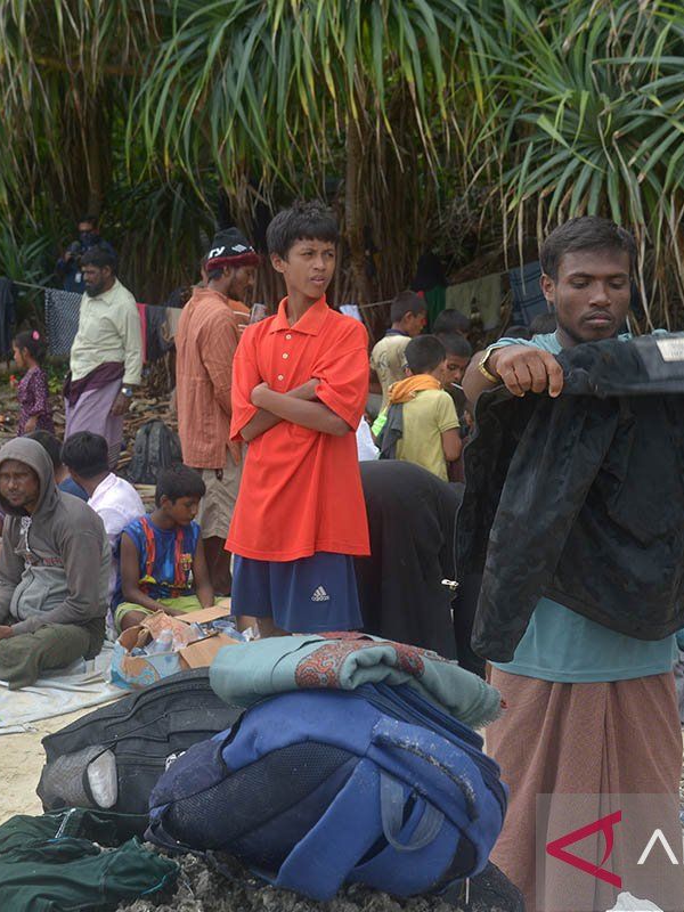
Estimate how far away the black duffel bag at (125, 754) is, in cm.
218.8
